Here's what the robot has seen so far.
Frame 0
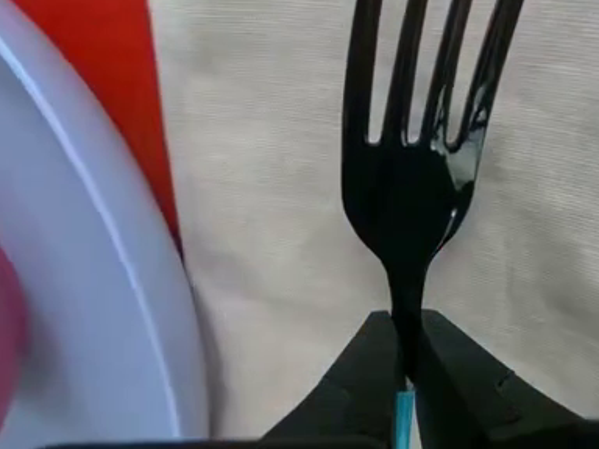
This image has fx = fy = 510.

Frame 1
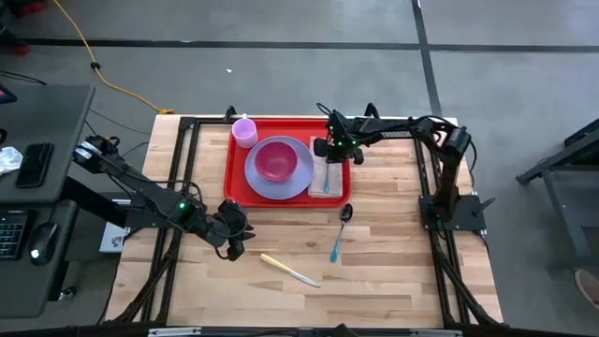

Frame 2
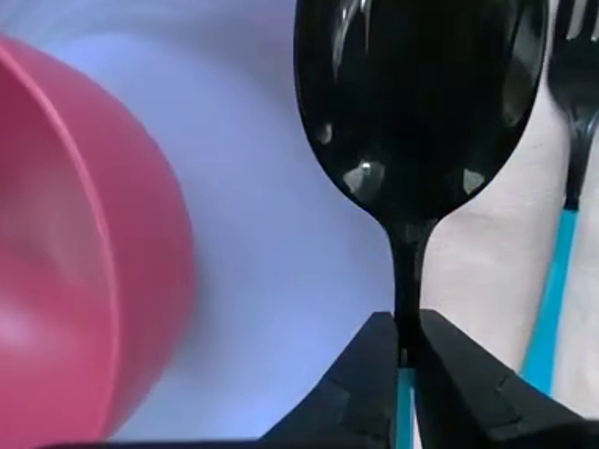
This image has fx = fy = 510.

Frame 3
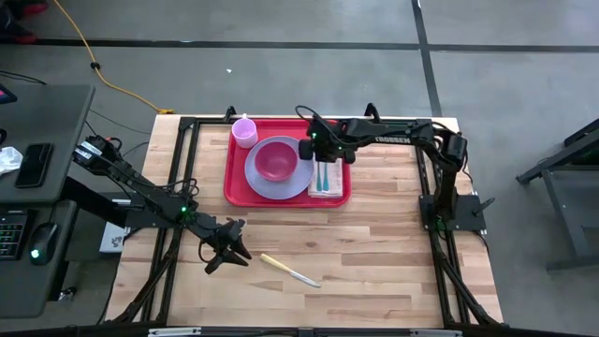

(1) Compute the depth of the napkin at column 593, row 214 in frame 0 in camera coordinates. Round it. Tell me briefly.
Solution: 9 cm, roughly.
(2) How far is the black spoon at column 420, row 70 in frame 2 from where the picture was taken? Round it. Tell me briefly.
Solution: 9 cm.
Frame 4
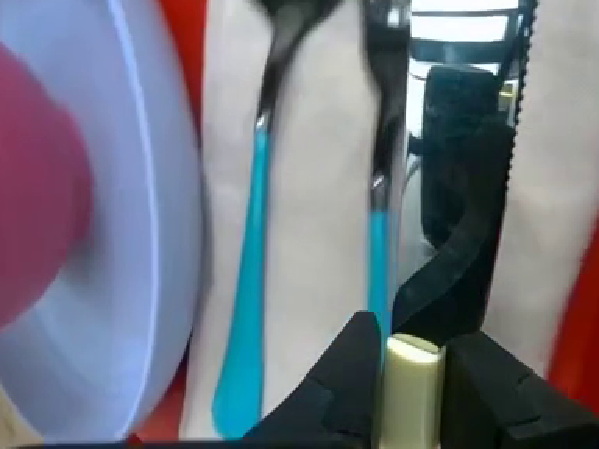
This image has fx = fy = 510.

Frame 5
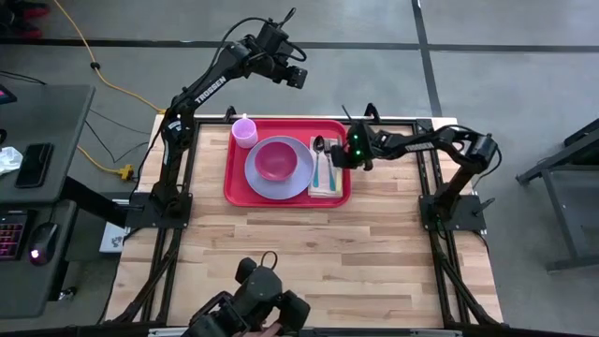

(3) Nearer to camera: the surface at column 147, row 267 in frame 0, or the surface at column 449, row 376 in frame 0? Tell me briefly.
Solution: The surface at column 449, row 376 in frame 0, it seems.
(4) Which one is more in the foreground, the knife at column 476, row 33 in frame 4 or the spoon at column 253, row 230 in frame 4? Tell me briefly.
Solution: The nearer one is the knife.
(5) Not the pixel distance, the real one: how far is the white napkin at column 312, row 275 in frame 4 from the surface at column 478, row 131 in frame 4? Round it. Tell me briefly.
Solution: The distance is about 8 cm.
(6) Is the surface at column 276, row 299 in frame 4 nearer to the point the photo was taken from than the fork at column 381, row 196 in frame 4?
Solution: nope
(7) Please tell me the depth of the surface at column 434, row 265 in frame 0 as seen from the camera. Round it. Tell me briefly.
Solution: The camera is 11 cm from the surface at column 434, row 265 in frame 0.
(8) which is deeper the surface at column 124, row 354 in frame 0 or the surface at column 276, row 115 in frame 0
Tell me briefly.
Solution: It would be the surface at column 124, row 354 in frame 0.
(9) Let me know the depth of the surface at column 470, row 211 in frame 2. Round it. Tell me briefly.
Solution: I'd estimate 16 cm.
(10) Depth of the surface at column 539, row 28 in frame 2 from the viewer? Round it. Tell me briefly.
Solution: I'd say 9 cm.
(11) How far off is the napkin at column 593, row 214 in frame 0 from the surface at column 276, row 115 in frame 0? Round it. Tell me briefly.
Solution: That's roughly 7 cm.
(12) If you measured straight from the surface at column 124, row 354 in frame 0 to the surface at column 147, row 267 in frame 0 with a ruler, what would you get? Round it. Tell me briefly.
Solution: Roughly 7 cm in a straight line.
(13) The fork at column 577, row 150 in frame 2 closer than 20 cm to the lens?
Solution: yep
